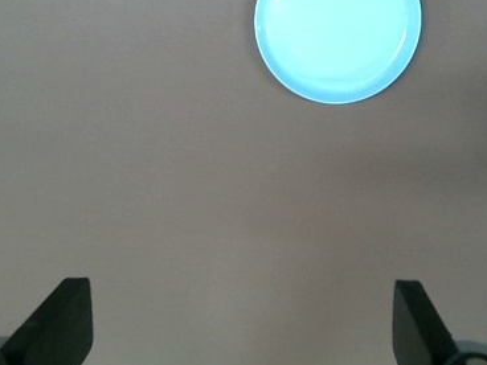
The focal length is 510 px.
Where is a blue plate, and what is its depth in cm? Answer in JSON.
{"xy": [339, 17], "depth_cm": 58.8}
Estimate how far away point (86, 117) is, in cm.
64.1
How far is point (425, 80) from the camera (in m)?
0.601
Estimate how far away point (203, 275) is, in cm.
67.1
